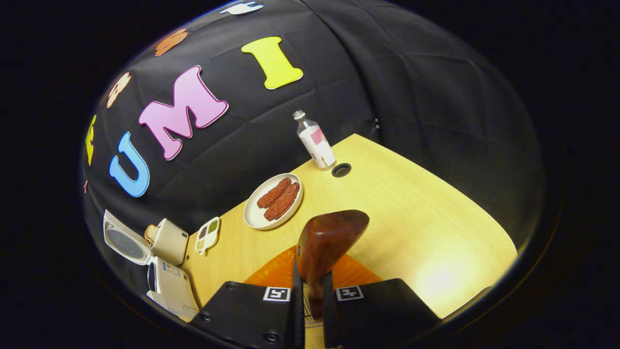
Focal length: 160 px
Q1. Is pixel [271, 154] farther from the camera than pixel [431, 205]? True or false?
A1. True

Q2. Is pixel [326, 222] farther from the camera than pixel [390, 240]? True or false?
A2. False

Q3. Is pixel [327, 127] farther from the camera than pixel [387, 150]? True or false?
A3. True

